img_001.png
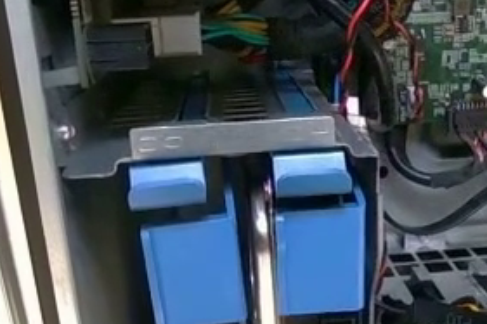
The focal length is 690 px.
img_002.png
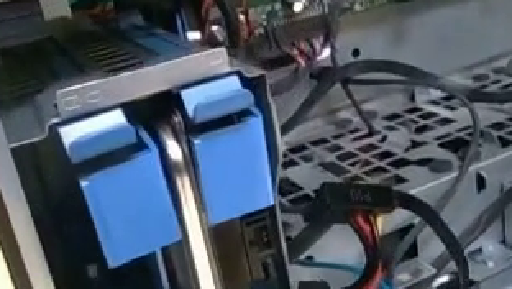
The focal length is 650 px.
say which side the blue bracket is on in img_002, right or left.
Left.
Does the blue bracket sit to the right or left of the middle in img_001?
Right.
